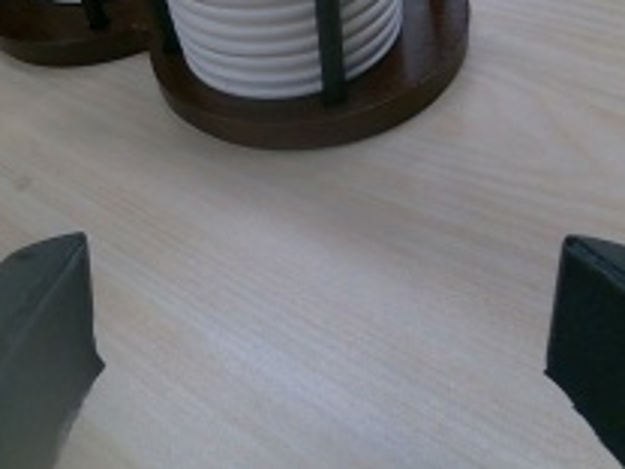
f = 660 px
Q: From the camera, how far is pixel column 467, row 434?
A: 140 mm
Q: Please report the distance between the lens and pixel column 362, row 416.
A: 145 mm
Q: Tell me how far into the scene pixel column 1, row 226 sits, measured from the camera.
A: 192 mm
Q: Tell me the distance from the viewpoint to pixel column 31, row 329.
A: 71 mm
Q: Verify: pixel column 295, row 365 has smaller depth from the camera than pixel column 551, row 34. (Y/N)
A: Y
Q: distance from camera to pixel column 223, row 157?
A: 199 mm
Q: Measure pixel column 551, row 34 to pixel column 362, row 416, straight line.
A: 144 mm
